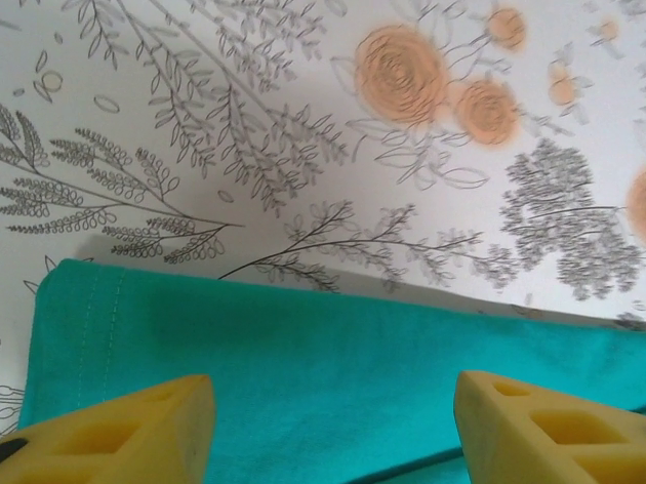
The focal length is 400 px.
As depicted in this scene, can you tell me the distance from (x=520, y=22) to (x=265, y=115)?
12.3 centimetres

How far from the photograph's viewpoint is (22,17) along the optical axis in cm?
12.4

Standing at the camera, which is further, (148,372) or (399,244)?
(399,244)

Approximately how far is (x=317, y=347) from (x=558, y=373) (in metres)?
0.106

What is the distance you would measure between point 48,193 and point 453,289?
14.7 cm

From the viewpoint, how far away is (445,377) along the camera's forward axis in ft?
0.493

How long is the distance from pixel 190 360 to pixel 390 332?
69mm

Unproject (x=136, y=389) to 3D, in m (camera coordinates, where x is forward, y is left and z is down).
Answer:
(0.121, 0.056, 0.045)

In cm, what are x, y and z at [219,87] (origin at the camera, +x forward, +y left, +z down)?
(13.9, 3.6, -5.4)

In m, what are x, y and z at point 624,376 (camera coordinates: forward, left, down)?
(0.172, -0.133, 0.060)

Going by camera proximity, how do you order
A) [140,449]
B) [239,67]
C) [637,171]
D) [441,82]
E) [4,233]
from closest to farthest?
1. [140,449]
2. [4,233]
3. [239,67]
4. [441,82]
5. [637,171]

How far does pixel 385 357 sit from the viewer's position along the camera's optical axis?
0.470ft

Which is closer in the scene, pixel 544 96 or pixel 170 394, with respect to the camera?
pixel 170 394

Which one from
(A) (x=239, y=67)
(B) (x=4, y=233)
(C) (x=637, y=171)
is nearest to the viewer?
(B) (x=4, y=233)

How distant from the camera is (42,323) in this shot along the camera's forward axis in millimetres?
116

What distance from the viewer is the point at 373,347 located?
0.142 m

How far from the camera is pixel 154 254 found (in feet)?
0.431

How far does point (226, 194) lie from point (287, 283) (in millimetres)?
38

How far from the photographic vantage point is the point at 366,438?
14.2 centimetres

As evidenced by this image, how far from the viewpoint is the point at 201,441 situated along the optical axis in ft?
0.284

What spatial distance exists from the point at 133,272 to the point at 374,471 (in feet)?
0.359

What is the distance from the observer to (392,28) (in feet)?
0.515

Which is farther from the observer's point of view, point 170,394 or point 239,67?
point 239,67
